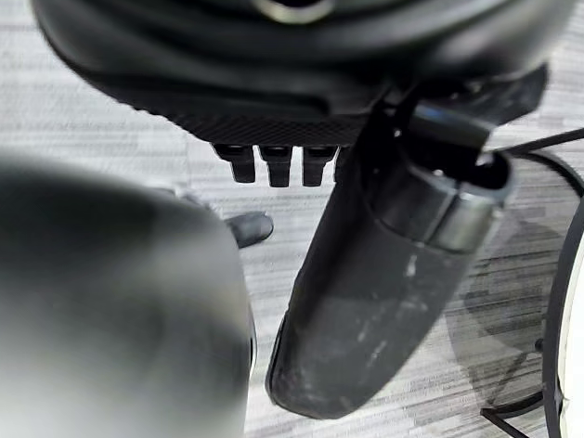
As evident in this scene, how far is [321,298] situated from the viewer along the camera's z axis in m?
0.063

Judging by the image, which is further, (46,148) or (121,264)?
(46,148)

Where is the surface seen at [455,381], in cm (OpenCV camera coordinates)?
(43.8, 43.7, 72.3)

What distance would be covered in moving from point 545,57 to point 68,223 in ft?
0.400

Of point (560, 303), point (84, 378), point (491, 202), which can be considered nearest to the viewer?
point (491, 202)

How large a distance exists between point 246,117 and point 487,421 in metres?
1.062

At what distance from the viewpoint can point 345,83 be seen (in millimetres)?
48

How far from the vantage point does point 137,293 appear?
0.082 m

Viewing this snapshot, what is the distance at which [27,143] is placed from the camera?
528mm

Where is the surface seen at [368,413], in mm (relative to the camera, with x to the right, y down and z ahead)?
(186, 475, 665)

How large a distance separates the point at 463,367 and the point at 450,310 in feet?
0.544

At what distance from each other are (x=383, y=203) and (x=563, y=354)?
483 millimetres

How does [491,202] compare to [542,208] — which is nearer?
[491,202]

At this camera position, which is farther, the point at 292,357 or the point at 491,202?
the point at 292,357

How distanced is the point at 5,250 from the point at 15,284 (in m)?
0.014

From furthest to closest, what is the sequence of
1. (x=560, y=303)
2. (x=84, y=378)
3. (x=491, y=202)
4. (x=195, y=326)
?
(x=560, y=303) → (x=195, y=326) → (x=84, y=378) → (x=491, y=202)

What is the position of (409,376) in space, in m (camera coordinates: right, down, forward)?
(0.301, 0.401, 0.693)

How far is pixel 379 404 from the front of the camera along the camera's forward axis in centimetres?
67.3

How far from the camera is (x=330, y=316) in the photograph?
0.207 feet

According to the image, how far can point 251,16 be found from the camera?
42 millimetres

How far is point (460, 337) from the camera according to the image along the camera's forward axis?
727 mm

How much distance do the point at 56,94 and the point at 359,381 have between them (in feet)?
2.302

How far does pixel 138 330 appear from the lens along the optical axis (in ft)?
0.251
